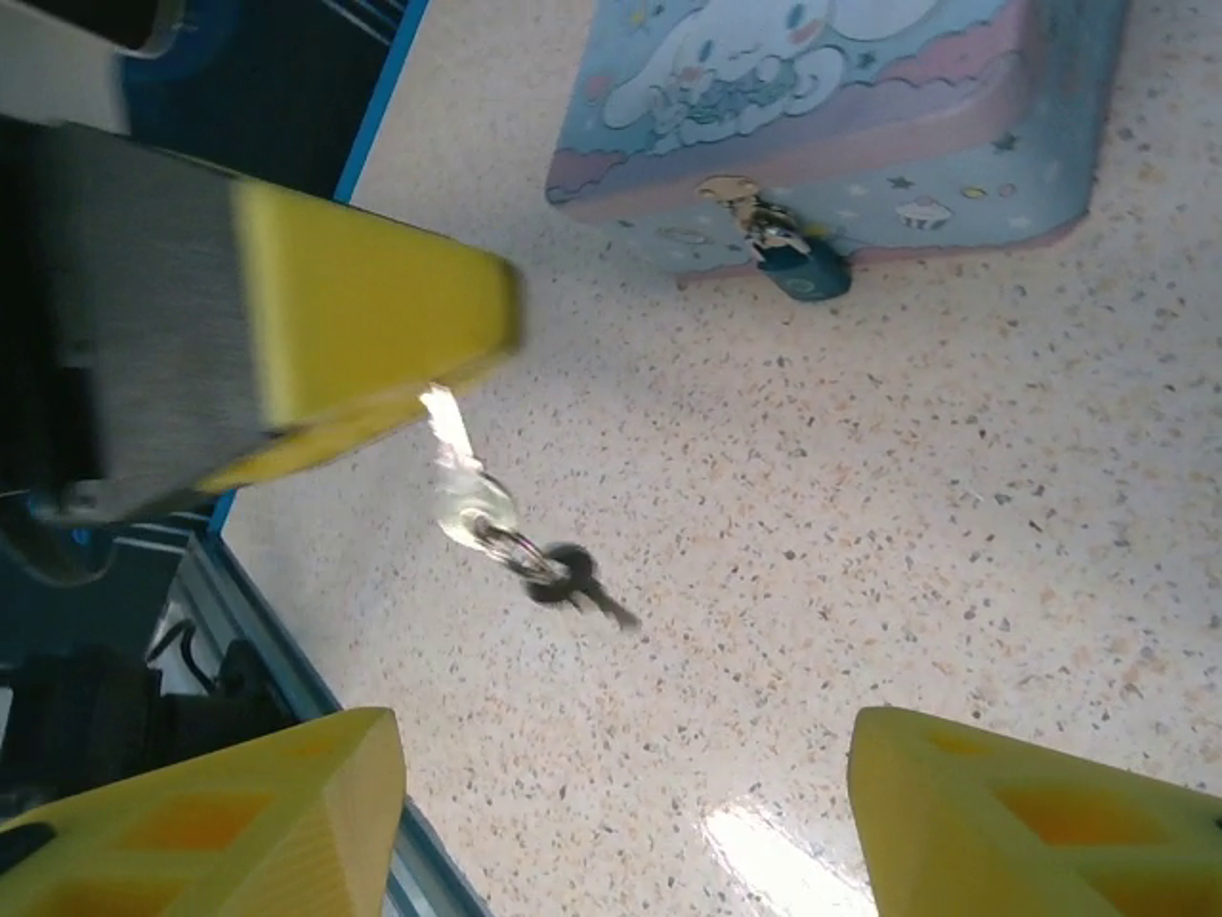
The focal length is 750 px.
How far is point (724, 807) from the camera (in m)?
0.249
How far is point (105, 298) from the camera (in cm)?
10.9
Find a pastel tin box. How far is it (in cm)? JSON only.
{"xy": [841, 115], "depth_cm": 19.8}
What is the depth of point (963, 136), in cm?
18.3
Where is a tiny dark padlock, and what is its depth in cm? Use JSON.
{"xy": [804, 264], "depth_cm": 25.7}
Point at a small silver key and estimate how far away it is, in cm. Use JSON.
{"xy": [445, 436], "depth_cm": 12.7}
